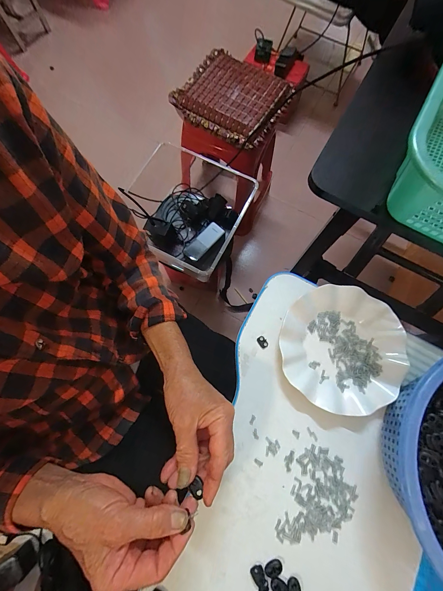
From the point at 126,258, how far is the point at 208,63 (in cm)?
83.7

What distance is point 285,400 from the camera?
375 mm

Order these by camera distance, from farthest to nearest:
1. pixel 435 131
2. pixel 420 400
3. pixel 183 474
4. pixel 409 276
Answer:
pixel 409 276 → pixel 435 131 → pixel 420 400 → pixel 183 474

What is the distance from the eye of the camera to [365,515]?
33.7 centimetres

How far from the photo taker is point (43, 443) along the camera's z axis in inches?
13.45

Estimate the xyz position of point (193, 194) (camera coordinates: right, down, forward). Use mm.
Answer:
(-89, -318, 818)

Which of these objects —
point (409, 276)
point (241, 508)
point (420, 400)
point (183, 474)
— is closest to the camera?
point (183, 474)

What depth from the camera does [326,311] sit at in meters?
0.409

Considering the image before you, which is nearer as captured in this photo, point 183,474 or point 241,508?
point 183,474

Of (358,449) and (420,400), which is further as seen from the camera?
(358,449)

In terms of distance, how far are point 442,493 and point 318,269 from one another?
1.319 ft

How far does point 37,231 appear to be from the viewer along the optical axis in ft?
0.767

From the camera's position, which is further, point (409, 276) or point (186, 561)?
point (409, 276)

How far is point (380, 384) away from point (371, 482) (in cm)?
12.8

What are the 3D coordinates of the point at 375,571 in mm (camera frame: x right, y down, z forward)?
(192, 344, 324)

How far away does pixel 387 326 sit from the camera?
1.295 feet

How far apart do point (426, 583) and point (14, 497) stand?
0.499 meters

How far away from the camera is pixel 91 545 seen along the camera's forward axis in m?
0.220

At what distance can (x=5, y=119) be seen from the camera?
185 millimetres

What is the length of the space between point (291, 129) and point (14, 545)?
6.476 ft

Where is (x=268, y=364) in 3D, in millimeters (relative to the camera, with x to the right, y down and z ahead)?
(70, 104, 388)

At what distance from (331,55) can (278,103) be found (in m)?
1.567

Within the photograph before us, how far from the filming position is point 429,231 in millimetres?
329
